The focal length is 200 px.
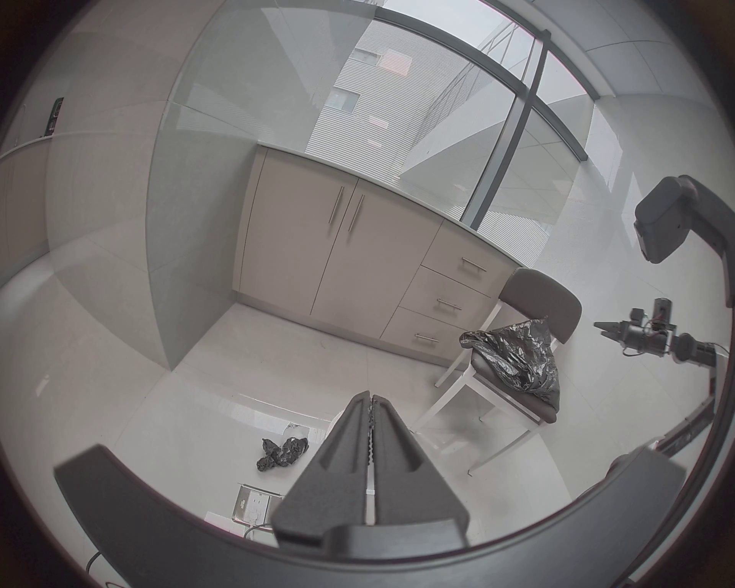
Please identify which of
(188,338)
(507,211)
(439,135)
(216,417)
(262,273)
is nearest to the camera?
(216,417)

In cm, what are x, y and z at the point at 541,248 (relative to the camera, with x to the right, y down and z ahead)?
(152.1, -40.0, 135.1)

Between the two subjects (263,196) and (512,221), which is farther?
(512,221)

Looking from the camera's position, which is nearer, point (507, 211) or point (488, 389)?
point (488, 389)

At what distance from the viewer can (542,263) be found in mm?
1356

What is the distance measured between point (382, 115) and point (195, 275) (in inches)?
50.15

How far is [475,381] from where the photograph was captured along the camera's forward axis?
0.565 meters

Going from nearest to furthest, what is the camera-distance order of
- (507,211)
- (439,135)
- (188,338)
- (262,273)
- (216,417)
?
(216,417) < (188,338) < (262,273) < (439,135) < (507,211)

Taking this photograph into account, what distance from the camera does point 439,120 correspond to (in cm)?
93.7

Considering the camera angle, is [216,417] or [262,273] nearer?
[216,417]

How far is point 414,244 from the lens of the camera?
0.796m

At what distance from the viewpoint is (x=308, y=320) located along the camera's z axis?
102.7 cm

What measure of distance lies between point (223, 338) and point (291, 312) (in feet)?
1.186

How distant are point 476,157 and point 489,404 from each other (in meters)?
1.629

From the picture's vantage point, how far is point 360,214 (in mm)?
738

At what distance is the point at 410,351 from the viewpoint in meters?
1.152

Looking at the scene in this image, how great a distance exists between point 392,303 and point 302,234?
0.503 metres

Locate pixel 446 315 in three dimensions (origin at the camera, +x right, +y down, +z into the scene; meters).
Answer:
(0.401, 0.111, 0.968)

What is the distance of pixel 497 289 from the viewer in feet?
2.968

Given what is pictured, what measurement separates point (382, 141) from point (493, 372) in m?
1.293

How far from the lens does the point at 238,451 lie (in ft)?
1.388

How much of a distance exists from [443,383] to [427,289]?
61.3 cm

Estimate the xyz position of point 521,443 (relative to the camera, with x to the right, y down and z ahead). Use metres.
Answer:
(0.542, 0.530, 0.476)
